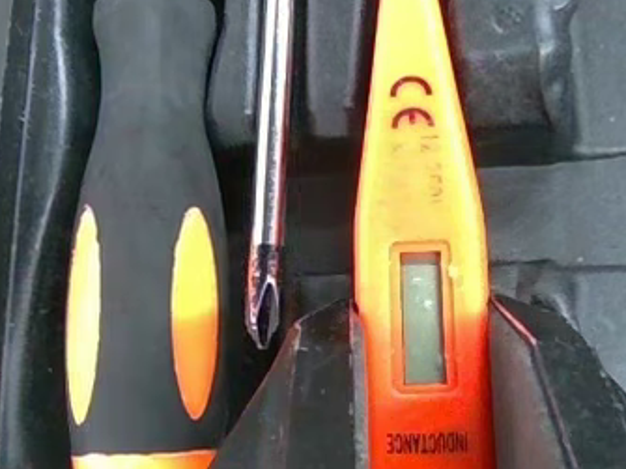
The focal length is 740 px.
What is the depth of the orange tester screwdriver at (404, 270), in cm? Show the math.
Real size ≈ 1.6 cm
Opposite edges: (356, 273), (487, 265)
Size in the image = √((487 − 356)² + (273 − 265)²) = 131 px
Depth = focal length × real size / size in the image = 740 × 1.6 / 131 = 9.0 cm
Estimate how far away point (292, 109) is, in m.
0.112
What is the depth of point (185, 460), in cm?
9.9
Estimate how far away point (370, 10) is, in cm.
11.0
